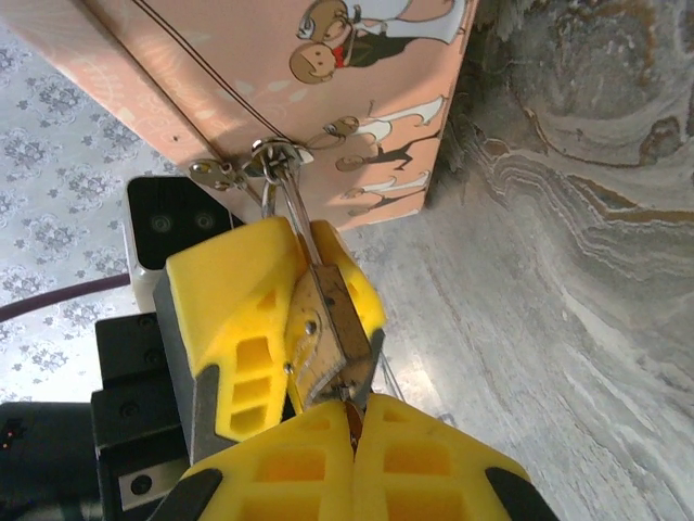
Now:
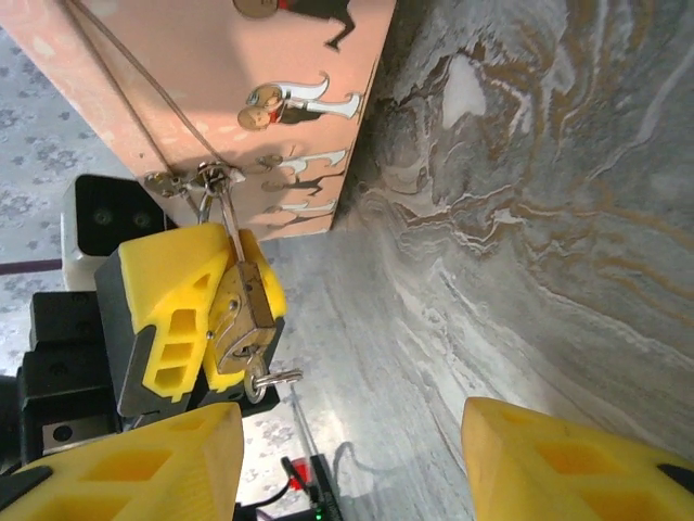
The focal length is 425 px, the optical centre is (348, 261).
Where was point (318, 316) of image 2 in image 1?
[414, 293]
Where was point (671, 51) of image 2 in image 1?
out of view
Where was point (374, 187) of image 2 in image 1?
[521, 148]
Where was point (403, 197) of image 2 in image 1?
[594, 168]
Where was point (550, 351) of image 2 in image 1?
out of view
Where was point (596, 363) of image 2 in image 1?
out of view
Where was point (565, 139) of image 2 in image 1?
out of view
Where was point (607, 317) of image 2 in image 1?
out of view
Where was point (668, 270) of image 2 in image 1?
out of view
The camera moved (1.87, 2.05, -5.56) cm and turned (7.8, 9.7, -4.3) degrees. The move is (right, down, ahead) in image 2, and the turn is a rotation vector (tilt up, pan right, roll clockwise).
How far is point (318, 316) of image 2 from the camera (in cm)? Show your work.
In image 1: (414, 293)
Lens distortion: small
Without the rotation = (414, 293) rotated by (-7.8, -9.7, 4.3) degrees = (337, 354)
Parallax in y = 354 - 316 = 38 px
Pixels from centre = 354 - 261 = 93 px
Depth = (focal length * move down - pixels from centre * move ahead) / parallax = (425 * 2.05 - 93 * (-5.56)) / 38 = (871.25 - (-517.08)) / 38 = 1388.33 / 38 = 36.5 cm
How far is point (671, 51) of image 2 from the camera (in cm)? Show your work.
In image 1: out of view, so can't triangulate
Depth ~ 5.9 cm
